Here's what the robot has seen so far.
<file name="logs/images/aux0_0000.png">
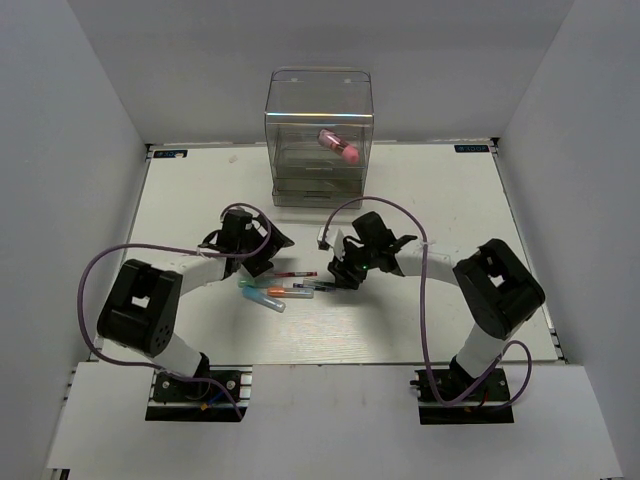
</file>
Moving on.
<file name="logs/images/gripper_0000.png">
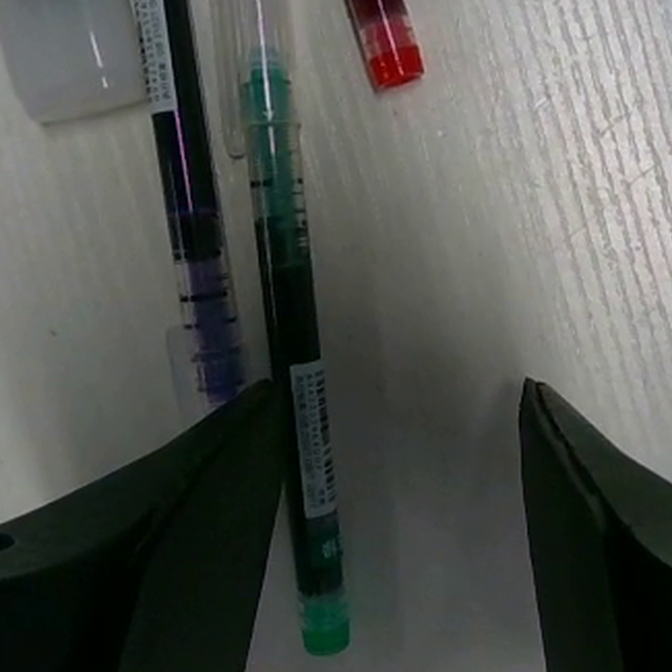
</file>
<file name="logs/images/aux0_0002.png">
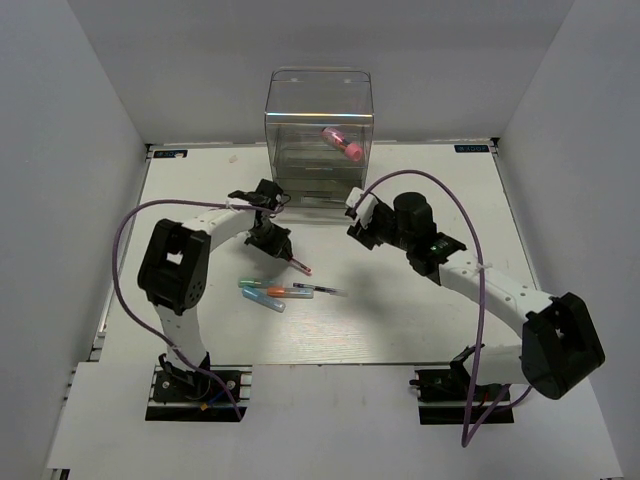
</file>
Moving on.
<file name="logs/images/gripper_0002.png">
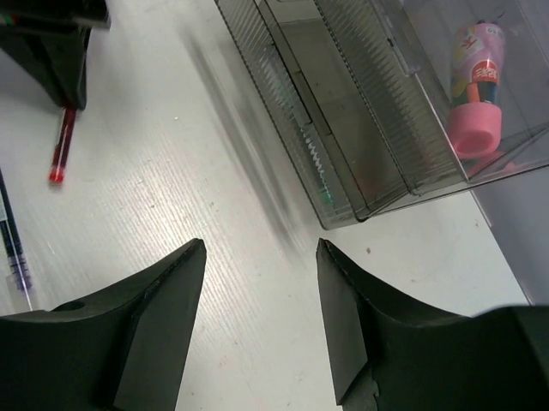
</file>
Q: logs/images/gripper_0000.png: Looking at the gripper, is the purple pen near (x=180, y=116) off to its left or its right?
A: Relative to the end effector, the purple pen near (x=180, y=116) falls on the left.
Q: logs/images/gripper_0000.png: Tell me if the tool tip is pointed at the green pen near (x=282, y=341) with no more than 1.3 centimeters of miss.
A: No
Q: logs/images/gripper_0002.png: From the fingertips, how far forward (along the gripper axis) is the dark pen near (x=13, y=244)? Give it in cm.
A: Along the gripper's pointing direction, the dark pen near (x=13, y=244) lies ahead of the fingertips by 5.2 centimeters.
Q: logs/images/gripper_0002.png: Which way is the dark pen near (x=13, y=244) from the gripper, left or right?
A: Relative to my fingers, the dark pen near (x=13, y=244) is on my left.
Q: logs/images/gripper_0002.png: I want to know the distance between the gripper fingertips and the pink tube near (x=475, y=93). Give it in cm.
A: The pink tube near (x=475, y=93) is located 25.8 centimeters from the end effector's fingertips.
